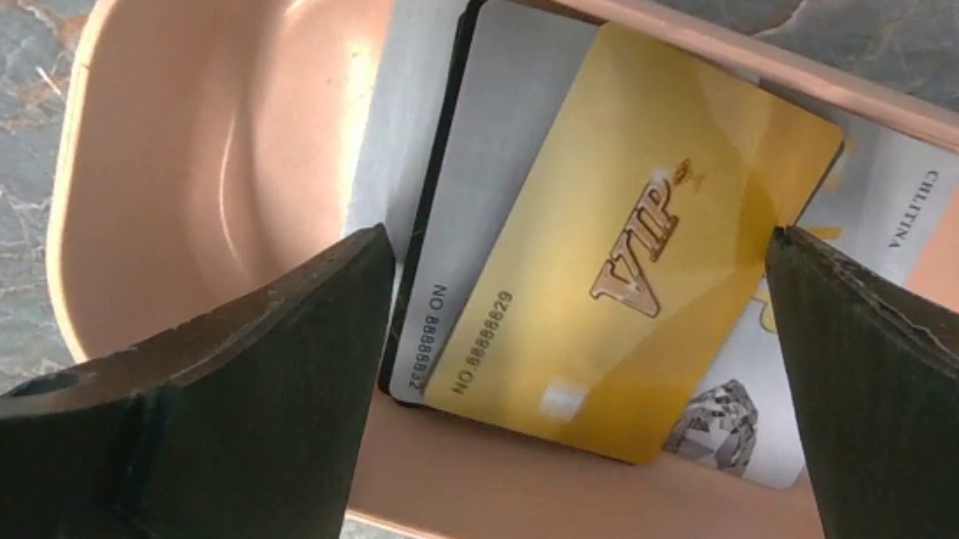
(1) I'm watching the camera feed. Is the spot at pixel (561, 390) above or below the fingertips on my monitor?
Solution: The spot at pixel (561, 390) appears below the fingertips in the frame.
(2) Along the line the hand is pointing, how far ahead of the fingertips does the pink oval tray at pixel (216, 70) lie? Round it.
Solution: 2 cm.
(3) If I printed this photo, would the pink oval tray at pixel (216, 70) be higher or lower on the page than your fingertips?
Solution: The pink oval tray at pixel (216, 70) is higher in the photo.
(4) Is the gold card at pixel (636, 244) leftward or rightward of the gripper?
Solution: right
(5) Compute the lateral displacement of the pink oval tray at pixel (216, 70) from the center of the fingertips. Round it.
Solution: 7 cm to the left or so.
